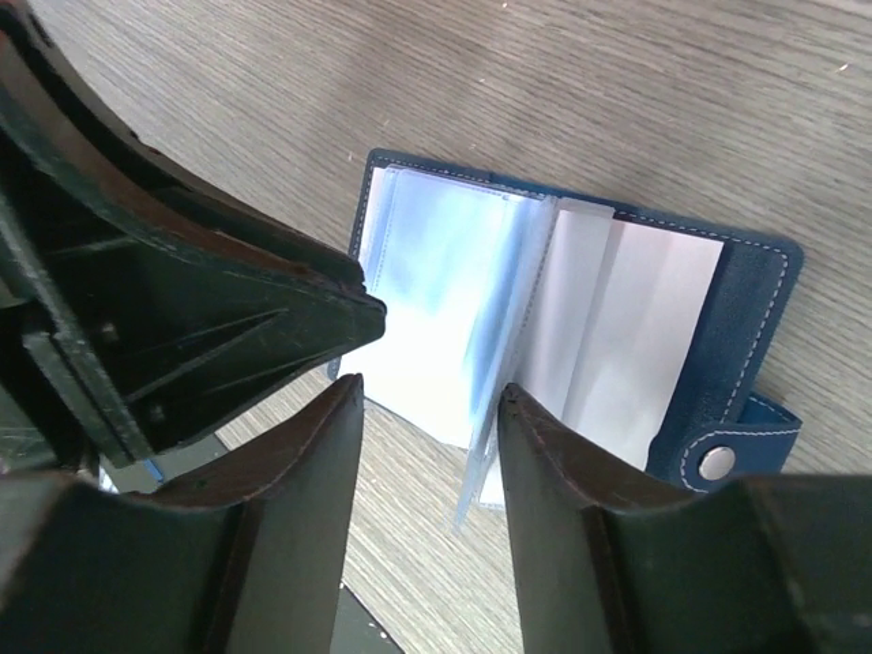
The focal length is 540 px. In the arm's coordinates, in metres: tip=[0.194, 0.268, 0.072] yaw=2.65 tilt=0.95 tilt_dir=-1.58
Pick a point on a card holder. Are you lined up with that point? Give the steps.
Card holder: pixel (722, 432)
Where the gripper would land if it went straight down: (498, 372)
Error right in the picture ≈ 0.070 m
Error up in the picture ≈ -0.011 m
Picture right, in the arm's axes = (cos(yaw), sin(yaw)) = (cos(2.65), sin(2.65)) = (-0.882, 0.472)
Picture up, in the arm's axes = (-sin(yaw), cos(yaw)) = (-0.472, -0.882)
Move = error right · picture right + error up · picture up = 0.070 · (-0.882, 0.472) + (-0.011) · (-0.472, -0.882) = (-0.057, 0.043) m
New position = tip + move = (0.194, 0.268) + (-0.057, 0.043) = (0.137, 0.311) m
Length of the move = √((-0.057)² + 0.043²) = 0.071 m
Lined up (within 0.02 m)? 0.071 ≥ 0.02, so no
